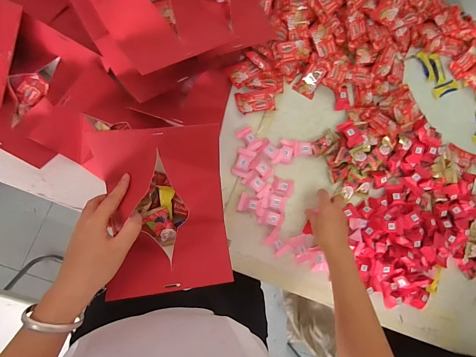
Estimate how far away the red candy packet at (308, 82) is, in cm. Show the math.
Opposite edges: (321, 60), (301, 95)
Actual span ≈ 8.4 cm
Apparent span = √((321 - 301)² + (95 - 60)²) = 40 px
Focal length ≈ 270 px
Depth = focal length · actual span / apparent span = 270 · 8.4 / 40 = 56.7 cm
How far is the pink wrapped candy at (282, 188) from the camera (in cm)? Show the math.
Opposite edges: (271, 184), (293, 189)
Actual span ≈ 4.4 cm
Apparent span = √((293 - 271)² + (189 - 184)²) = 23 px
Depth = focal length · actual span / apparent span = 270 · 4.4 / 23 = 51.7 cm
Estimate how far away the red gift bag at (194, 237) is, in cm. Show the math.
Opposite edges: (152, 128), (166, 292)
Actual span ≈ 22.0 cm
Apparent span = √((166 - 152)² + (292 - 128)²) = 165 px
Depth = focal length · actual span / apparent span = 270 · 22.0 / 165 = 36.0 cm
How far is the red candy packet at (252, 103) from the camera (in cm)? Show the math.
Opposite edges: (235, 104), (275, 99)
Actual span ≈ 8.0 cm
Apparent span = √((275 - 235)² + (104 - 99)²) = 40 px
Depth = focal length · actual span / apparent span = 270 · 8.0 / 40 = 54.0 cm
